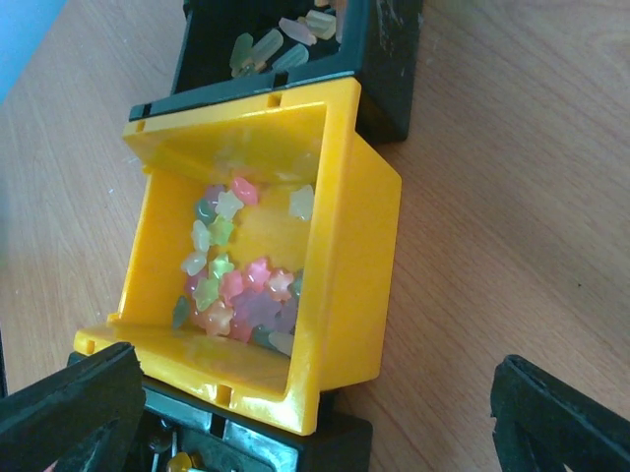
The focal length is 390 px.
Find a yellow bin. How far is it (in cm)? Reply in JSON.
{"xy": [287, 140], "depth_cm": 17.4}
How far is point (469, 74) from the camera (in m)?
0.20
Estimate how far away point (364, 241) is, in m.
0.16
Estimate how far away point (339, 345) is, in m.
0.15
